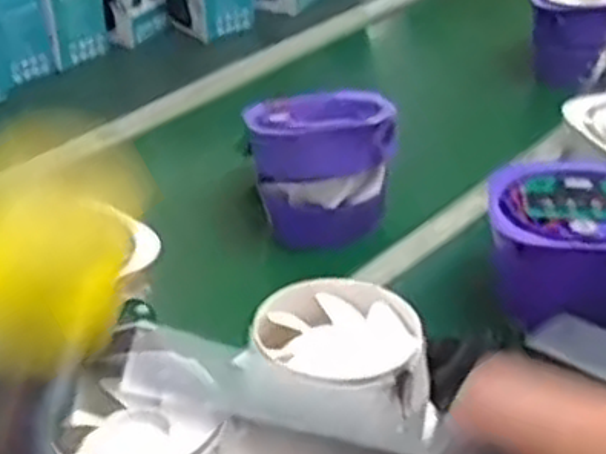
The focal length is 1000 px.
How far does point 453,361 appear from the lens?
0.759m

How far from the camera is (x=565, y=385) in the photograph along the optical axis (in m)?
0.236

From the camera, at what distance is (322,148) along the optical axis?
91.4 centimetres

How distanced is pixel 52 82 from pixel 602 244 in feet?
2.717

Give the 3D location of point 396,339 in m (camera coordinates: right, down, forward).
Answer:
(0.064, 0.078, 0.696)

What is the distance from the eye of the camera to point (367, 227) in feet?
3.223

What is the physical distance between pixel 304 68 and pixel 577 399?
1.372 metres

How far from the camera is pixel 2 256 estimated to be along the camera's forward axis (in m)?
0.180

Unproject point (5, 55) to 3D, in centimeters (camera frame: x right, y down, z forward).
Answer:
(-37.1, -21.3, 123.3)

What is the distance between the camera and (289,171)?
3.067 feet

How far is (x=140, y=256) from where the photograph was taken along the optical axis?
78.0 centimetres

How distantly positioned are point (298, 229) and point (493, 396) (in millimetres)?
725

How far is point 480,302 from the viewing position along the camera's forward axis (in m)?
0.899

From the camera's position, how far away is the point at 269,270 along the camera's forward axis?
1.253 m

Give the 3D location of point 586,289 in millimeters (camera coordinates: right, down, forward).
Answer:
(213, 48, 773)

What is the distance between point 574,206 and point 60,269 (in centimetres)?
65.8

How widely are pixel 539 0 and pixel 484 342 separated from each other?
59.7cm
